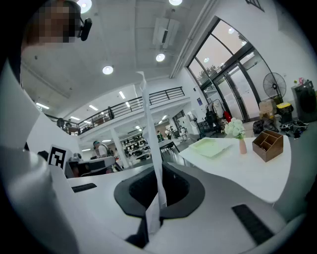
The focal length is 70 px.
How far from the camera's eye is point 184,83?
464.8cm

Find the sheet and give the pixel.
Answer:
[148, 124]

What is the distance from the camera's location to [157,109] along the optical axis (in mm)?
4367

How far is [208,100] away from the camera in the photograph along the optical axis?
385.0cm

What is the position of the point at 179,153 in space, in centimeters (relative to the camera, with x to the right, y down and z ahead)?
(26.9, 42.7, 107.3)

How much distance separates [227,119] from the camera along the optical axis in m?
2.755

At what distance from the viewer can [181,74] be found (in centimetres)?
457.8

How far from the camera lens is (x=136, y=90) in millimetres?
4675

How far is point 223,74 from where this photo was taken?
7.898ft

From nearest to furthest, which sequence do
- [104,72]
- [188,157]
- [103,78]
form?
[188,157]
[104,72]
[103,78]

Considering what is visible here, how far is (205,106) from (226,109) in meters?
1.150

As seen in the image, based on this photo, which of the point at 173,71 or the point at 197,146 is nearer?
the point at 197,146

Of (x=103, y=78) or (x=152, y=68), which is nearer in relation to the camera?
(x=103, y=78)

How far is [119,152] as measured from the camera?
3651mm

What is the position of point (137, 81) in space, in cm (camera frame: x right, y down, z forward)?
(-166.8, -291.0, 439.6)

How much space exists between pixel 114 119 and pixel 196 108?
4.985 metres

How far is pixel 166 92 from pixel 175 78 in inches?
68.85

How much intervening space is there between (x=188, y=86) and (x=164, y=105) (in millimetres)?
2122
